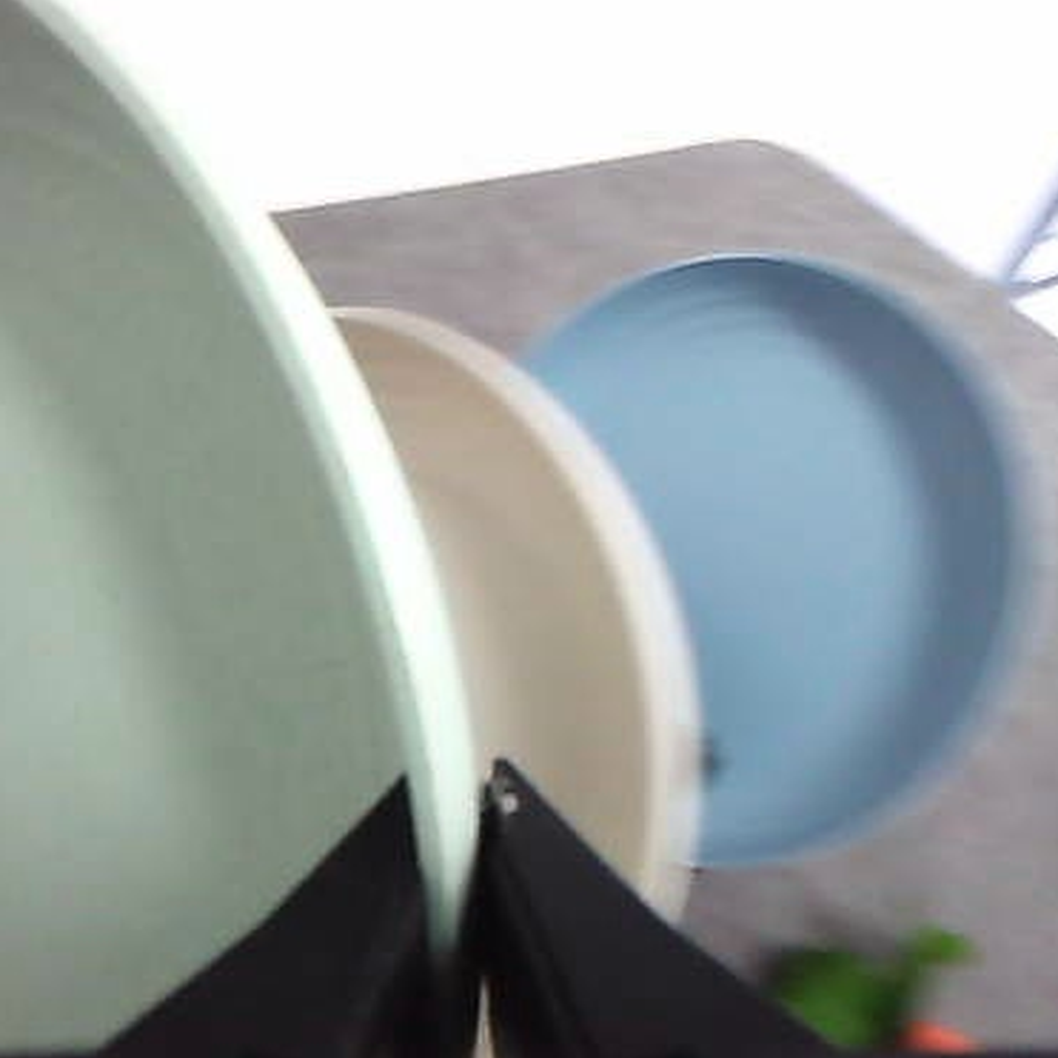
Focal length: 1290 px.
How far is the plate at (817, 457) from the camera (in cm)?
41.4
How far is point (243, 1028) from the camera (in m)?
0.081
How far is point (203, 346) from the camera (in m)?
0.145
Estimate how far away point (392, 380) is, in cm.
31.5
